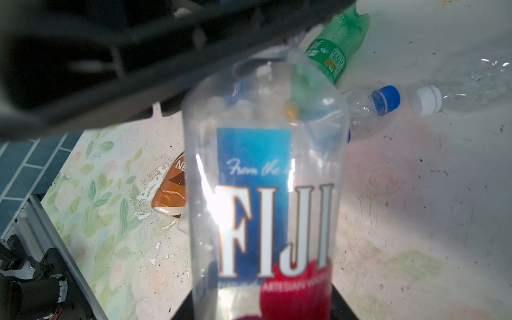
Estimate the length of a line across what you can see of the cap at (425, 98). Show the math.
Actual size: about 3.2 cm
Edge pixels: (423, 87), (429, 114)
Apparent size = sqrt((429 - 423)^2 + (114 - 87)^2) = 28 px
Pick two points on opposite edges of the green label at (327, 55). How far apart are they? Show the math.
Actual size: about 5.5 cm
Edge pixels: (313, 41), (342, 71)
Apparent size = sqrt((342 - 313)^2 + (71 - 41)^2) = 42 px
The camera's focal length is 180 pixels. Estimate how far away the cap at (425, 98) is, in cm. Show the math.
Depth = focal length * actual size / apparent size = 180 * 3.2 / 28 = 20.6 cm
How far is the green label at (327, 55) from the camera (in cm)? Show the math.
Depth = focal length * actual size / apparent size = 180 * 5.5 / 42 = 23.6 cm
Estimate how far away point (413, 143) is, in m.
0.232
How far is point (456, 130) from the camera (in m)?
0.220
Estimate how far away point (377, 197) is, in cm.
23.0
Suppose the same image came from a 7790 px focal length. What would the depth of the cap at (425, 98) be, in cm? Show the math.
Depth = focal length * actual size / apparent size = 7790 * 3.2 / 28 = 890.3 cm
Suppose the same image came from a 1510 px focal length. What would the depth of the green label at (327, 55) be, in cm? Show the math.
Depth = focal length * actual size / apparent size = 1510 * 5.5 / 42 = 197.7 cm
